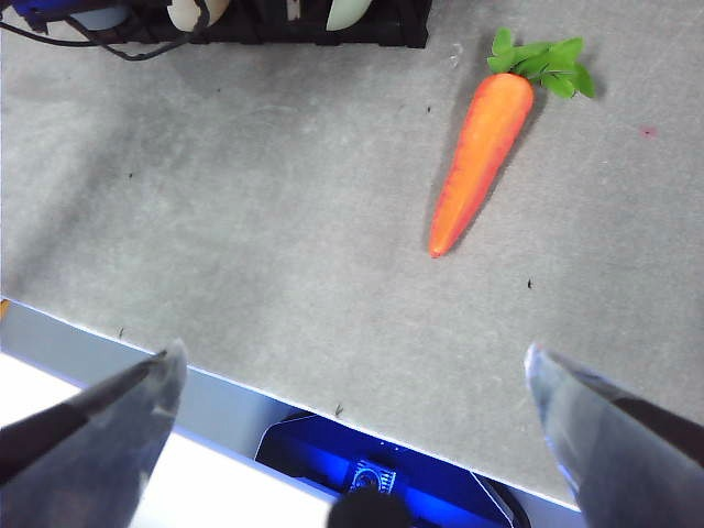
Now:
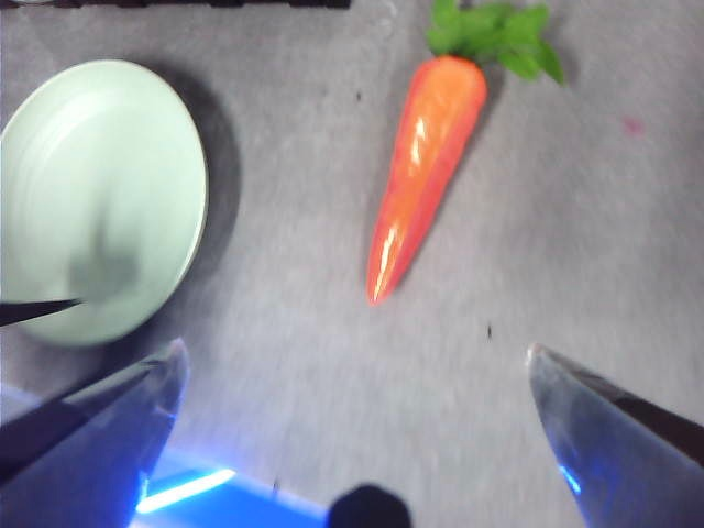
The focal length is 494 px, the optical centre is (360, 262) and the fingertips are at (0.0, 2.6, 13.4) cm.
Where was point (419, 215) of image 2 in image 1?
[476, 188]
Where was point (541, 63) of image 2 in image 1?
[576, 84]
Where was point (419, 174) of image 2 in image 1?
[479, 157]
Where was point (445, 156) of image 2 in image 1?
[500, 145]
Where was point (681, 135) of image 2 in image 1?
[685, 138]
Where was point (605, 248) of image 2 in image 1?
[625, 218]
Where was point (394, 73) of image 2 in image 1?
[458, 93]
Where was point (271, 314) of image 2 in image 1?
[344, 270]
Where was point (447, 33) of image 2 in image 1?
[503, 60]
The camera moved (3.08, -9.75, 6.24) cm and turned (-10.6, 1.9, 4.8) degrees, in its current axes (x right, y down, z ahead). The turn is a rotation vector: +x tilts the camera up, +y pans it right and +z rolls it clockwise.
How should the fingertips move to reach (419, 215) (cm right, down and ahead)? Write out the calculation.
Match in image 1: (476, 188)
Lens distortion: small
With the camera's turn undone = (476, 188) rotated by (10.6, -1.9, -4.8) degrees = (453, 82)
Parallax in y = 82 − 215 = -133 px
Pixels from centre = 82 − 262 = -180 px
Depth = (focal length × move down − pixels from centre × move ahead) ÷ parallax = (494 × (-9.75) − (-180) × 6.24) ÷ (-133) = (-4816.5 − (-1123.2)) ÷ (-133) = -3693.3 ÷ (-133) = 27.8 cm
Right of the camera = (x − centre x) × depth ÷ focal length = (419 − 360) × 27.8 ÷ 494 = 3.3 cm
Down from the camera = (y − centre y) × depth ÷ focal length = (215 − 262) × 27.8 ÷ 494 = -2.6 cm
Offset = (right, down, depth) − fingertips = (3.3, -2.6, 27.8) − (0.0, 2.6, 13.4) = (3.3, -5.2, 14.4) cm
Between the fingers? no
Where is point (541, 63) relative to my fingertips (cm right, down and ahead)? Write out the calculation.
Match in image 1: (576, 84)
Lens distortion: small
With the camera's turn undone = (576, 84) rotated by (10.6, -1.9, -4.8) degrees = (555, -43)
Parallax in y = -43 − 63 = -106 px
Pixels from centre = -43 − 262 = -305 px
Depth = (focal length × move down − pixels from centre × move ahead) ÷ parallax = (494 × (-9.75) − (-305) × 6.24) ÷ (-106) = (-4816.5 − (-1903.2)) ÷ (-106) = -2913.3 ÷ (-106) = 27.5 cm
Right of the camera = (x − centre x) × depth ÷ focal length = (541 − 360) × 27.5 ÷ 494 = 10.1 cm
Down from the camera = (y − centre y) × depth ÷ focal length = (63 − 262) × 27.5 ÷ 494 = -11.1 cm
Offset = (right, down, depth) − fingertips = (10.1, -11.1, 27.5) − (0.0, 2.6, 13.4) = (10.1, -13.7, 14.1) cm
Between the fingers? no
